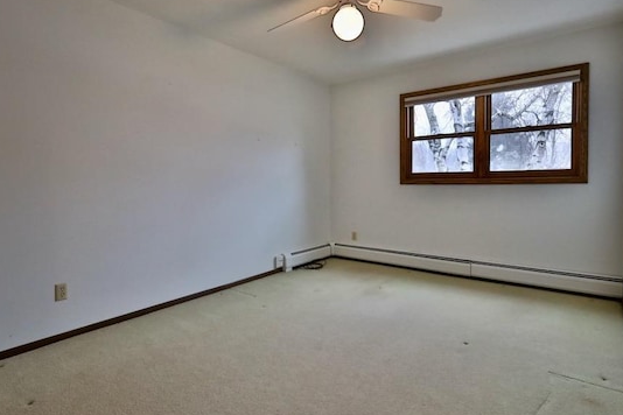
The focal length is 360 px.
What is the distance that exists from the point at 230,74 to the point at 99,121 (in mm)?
1346

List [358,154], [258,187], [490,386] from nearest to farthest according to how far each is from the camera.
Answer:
1. [490,386]
2. [258,187]
3. [358,154]

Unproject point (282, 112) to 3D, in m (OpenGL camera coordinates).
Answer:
(-0.33, 1.09, -4.12)

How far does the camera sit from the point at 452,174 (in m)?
3.93

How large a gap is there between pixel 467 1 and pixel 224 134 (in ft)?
7.58

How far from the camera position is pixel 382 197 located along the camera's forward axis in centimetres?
448

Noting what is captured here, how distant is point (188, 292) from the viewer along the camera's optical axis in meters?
3.25

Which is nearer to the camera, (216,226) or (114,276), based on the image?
(114,276)

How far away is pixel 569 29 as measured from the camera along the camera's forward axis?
309cm

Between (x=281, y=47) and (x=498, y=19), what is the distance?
1.90 m

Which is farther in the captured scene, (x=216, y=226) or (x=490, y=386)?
(x=216, y=226)

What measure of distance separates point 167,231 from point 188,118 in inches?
39.3

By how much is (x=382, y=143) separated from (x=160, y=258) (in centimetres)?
283

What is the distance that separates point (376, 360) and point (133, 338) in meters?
1.62

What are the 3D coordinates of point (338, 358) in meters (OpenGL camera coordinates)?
(0.17, -0.90, -2.20)

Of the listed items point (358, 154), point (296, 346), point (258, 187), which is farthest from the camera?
point (358, 154)

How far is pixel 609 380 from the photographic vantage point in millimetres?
1924

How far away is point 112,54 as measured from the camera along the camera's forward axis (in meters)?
2.64

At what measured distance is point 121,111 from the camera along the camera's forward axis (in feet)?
8.93

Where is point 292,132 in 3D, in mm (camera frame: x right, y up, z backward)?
(-226, 895, -4272)

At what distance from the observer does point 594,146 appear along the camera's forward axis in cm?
312

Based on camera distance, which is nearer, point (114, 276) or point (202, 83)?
point (114, 276)

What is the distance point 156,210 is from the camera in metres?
2.99
